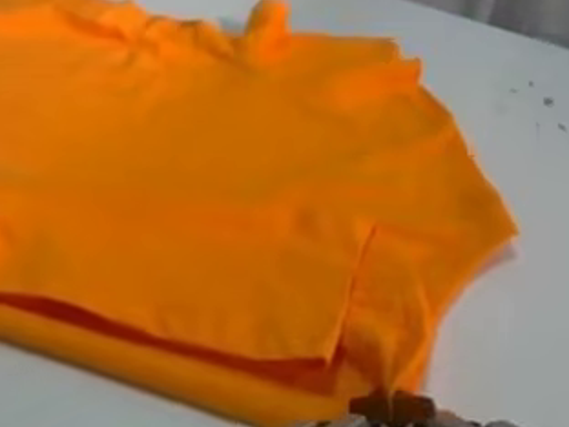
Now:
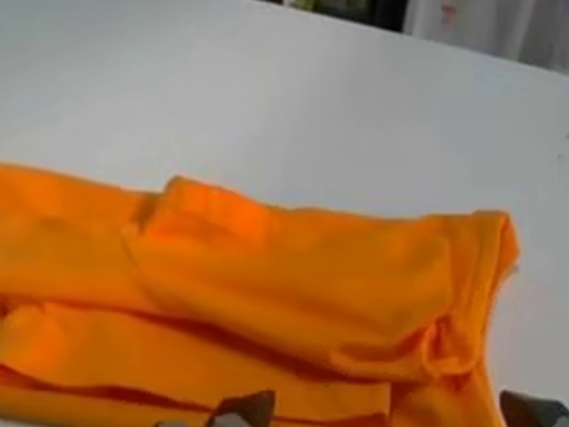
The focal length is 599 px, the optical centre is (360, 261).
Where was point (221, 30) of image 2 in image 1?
out of view
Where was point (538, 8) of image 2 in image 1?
out of view
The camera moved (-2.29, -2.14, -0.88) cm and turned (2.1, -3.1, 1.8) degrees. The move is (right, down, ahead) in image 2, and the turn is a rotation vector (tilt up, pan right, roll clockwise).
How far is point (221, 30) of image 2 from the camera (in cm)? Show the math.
Match in image 1: out of view, so can't triangulate
Estimated depth ≈ 56.4 cm
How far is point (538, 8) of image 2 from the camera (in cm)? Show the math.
Match in image 1: out of view, so can't triangulate
Estimated depth ≈ 177.8 cm
